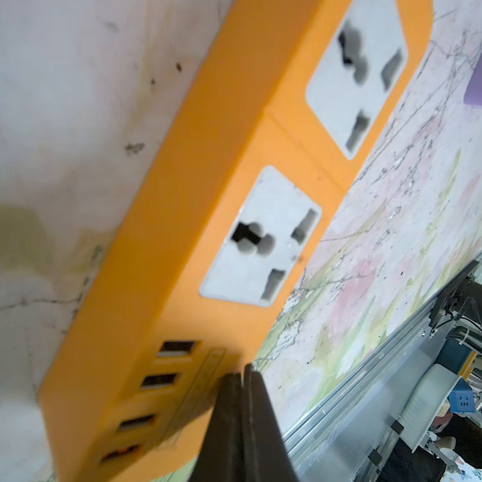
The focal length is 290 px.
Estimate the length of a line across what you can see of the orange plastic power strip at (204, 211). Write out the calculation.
Real span: about 5.3 cm
Opposite edges: (144, 180), (305, 263)
Span in the image = sqrt((305 - 144)^2 + (263 - 180)^2) = 181 px
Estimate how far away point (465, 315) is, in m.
0.515
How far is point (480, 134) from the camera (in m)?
0.273
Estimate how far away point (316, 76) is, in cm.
6.2
